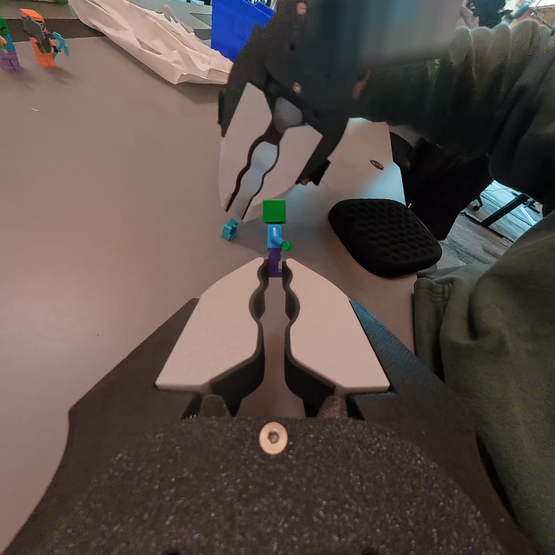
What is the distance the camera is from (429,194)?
851 millimetres

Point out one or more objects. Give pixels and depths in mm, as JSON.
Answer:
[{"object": "black padded mat", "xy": [384, 237], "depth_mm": 299}, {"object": "minifigure", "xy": [274, 237], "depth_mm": 124}, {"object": "blue bin", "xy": [237, 27], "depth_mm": 469}]

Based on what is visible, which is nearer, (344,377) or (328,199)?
(344,377)

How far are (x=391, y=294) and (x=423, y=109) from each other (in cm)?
20.0

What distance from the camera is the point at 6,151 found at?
189mm

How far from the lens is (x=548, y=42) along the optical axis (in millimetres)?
214

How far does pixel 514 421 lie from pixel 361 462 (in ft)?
0.568

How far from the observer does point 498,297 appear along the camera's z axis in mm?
202

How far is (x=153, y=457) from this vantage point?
0.150 feet

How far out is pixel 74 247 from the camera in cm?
16.7

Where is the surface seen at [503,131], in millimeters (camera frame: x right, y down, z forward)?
(249, -161, 257)

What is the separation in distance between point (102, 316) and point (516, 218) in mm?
4648

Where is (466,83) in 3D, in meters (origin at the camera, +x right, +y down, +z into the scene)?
(0.186, -0.191, 0.229)

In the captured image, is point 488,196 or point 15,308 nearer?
point 15,308

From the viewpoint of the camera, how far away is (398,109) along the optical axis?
0.812 feet

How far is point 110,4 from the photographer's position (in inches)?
14.31

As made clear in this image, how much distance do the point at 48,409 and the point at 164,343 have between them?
0.101 m

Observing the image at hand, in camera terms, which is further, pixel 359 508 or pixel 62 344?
pixel 62 344
